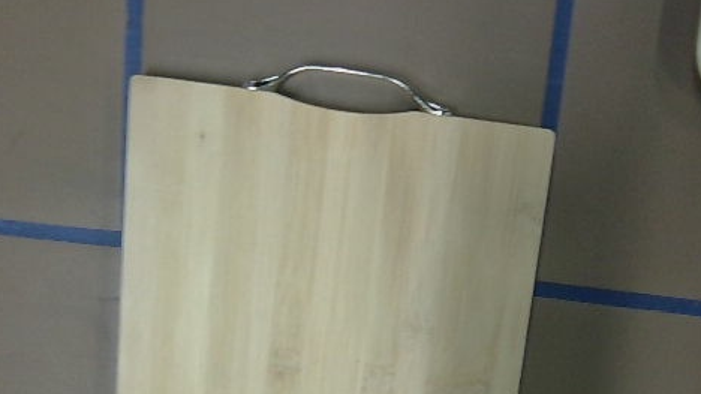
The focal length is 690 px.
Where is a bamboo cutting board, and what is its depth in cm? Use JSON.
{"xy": [330, 265], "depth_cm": 41.3}
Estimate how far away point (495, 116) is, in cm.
40.3
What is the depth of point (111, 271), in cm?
43.0
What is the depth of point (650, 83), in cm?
39.6
